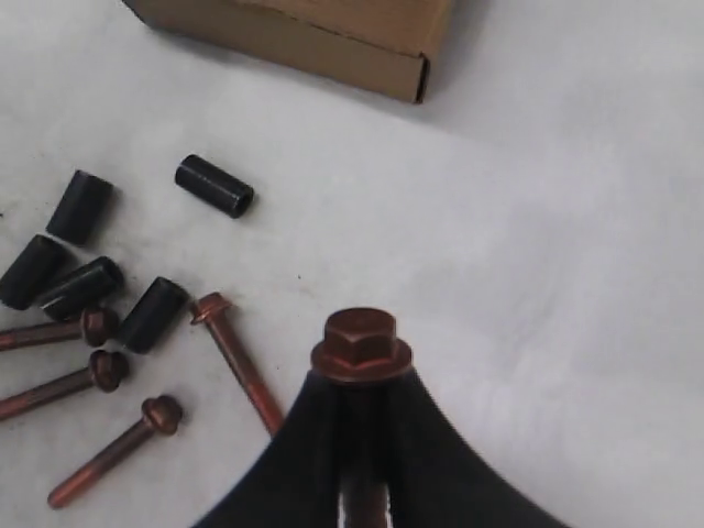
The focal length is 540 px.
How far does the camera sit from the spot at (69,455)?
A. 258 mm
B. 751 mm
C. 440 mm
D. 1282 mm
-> A
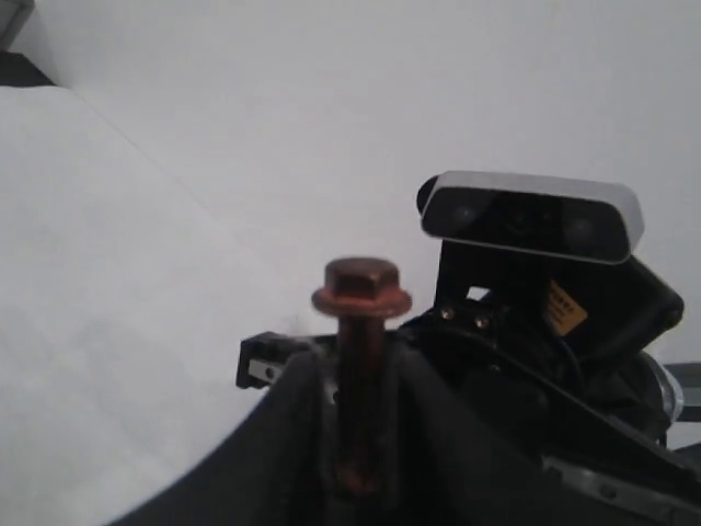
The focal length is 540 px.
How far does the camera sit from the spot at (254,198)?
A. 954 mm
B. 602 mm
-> B
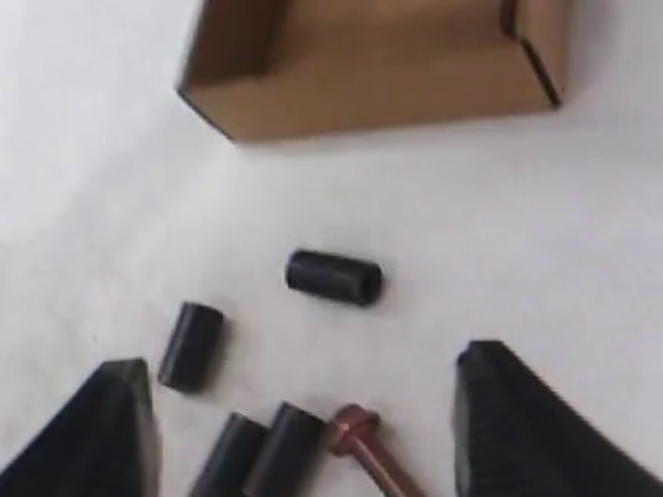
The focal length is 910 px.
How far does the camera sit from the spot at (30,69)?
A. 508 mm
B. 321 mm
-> A
